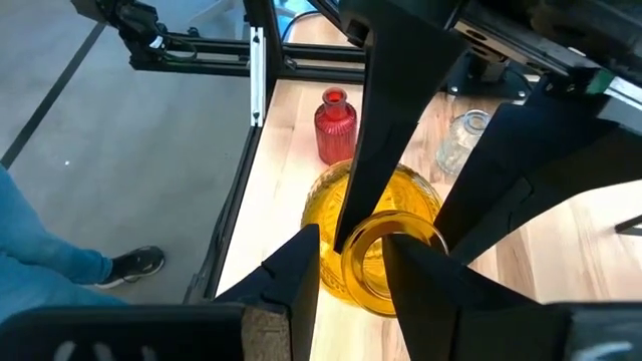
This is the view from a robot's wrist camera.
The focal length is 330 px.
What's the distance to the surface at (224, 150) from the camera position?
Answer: 1355 mm.
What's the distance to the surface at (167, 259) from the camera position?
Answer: 1131 mm.
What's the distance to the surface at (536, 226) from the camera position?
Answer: 396 mm.
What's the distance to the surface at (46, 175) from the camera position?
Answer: 1320 mm.
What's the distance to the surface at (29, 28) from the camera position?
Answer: 1813 mm.
